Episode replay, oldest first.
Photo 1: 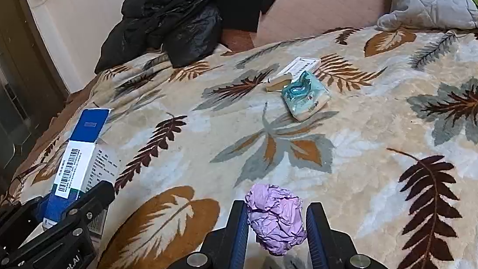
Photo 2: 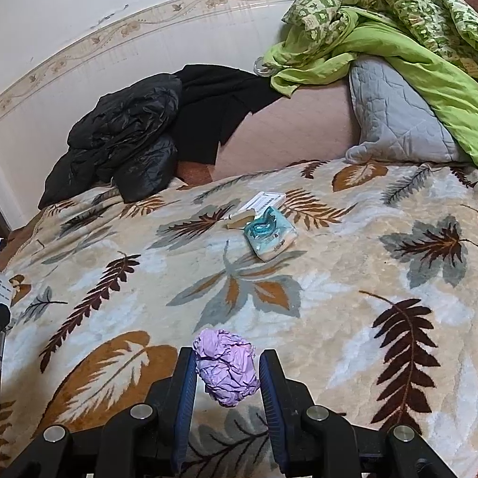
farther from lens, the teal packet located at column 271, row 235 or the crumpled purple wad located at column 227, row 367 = the teal packet
